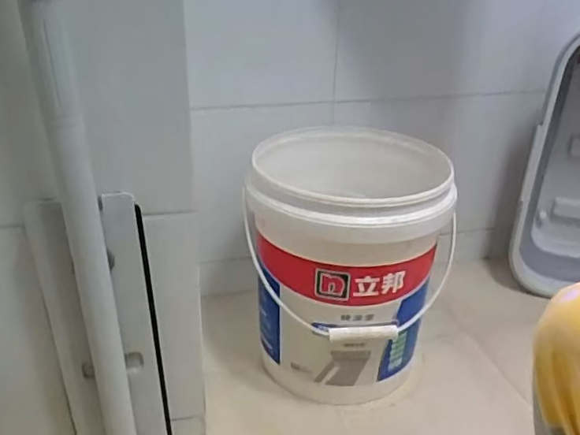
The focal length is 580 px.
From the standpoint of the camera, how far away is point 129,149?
1074mm

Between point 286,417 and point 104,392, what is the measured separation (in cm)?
31.5

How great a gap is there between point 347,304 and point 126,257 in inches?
13.33

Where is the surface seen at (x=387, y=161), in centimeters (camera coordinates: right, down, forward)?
(16.5, -9.6, 98.1)

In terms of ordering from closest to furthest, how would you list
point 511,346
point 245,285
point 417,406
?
point 417,406 → point 511,346 → point 245,285

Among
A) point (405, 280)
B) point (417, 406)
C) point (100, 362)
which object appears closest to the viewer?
point (100, 362)

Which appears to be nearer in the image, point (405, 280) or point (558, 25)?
point (405, 280)

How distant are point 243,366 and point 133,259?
0.451 metres

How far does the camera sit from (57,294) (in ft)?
1.960

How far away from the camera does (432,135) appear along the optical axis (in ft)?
3.789

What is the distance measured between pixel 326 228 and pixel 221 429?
13.69 inches

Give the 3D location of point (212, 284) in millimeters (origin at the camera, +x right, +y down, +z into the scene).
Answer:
(-153, 132, 1142)

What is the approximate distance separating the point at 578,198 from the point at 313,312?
0.758 metres

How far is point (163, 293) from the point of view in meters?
0.690

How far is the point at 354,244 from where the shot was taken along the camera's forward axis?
29.38 inches

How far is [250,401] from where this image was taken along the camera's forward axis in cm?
90.5

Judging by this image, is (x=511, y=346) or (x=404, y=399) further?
(x=511, y=346)

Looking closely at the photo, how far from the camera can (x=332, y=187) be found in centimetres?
100.6

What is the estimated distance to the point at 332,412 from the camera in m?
0.891

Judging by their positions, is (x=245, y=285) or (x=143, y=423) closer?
(x=143, y=423)

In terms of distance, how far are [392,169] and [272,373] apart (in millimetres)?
396

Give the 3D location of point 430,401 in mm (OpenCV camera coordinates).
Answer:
(222, 291, 913)

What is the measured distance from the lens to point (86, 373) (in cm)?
65.0
